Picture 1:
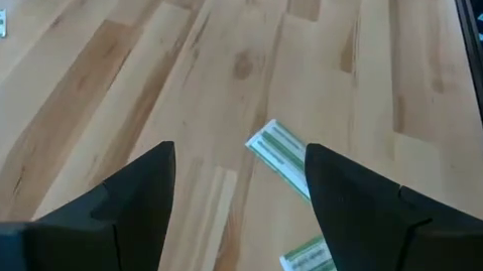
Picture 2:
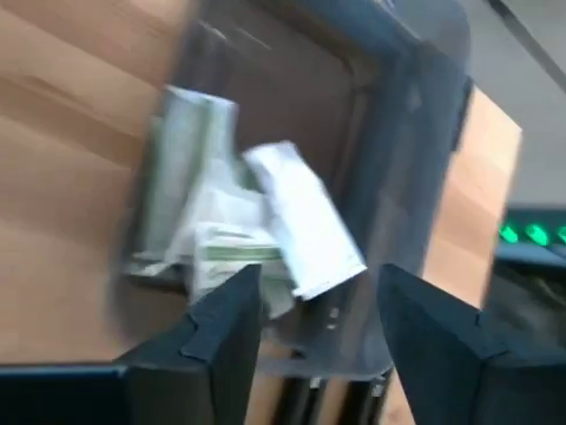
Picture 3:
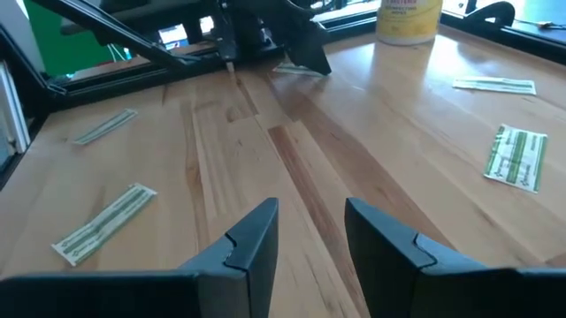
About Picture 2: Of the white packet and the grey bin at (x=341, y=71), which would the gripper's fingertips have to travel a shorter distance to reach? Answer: the white packet
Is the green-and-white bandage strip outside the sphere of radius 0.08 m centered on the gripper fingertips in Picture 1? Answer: yes
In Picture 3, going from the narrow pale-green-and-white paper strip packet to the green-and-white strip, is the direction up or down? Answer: down
